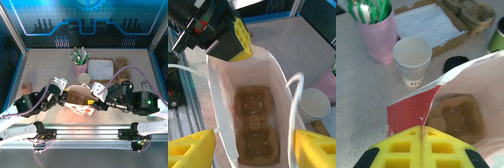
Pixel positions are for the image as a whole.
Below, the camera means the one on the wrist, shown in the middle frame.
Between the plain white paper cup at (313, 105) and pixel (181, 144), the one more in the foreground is pixel (181, 144).
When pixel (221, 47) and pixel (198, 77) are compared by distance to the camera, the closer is pixel (221, 47).
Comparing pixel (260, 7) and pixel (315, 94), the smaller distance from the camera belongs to pixel (315, 94).
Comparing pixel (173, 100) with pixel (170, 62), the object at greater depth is pixel (173, 100).
